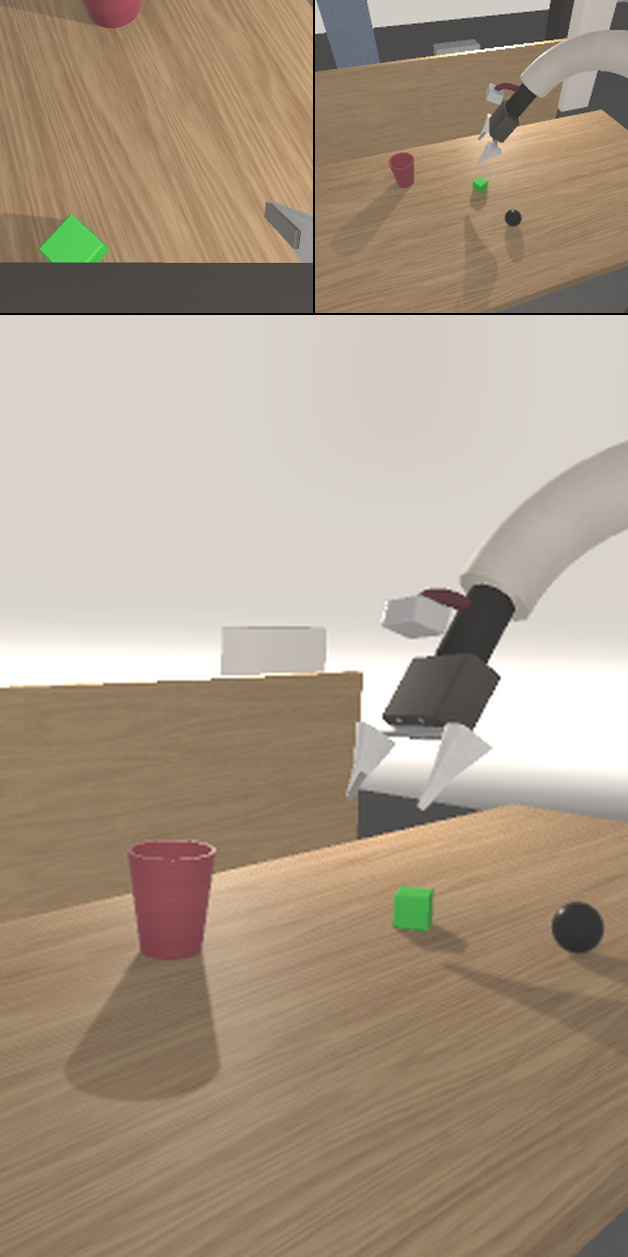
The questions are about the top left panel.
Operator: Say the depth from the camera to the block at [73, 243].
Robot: 0.205 metres
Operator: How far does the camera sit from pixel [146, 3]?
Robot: 0.303 metres
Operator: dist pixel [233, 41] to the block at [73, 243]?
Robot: 0.196 metres
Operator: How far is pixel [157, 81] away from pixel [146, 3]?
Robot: 0.078 metres
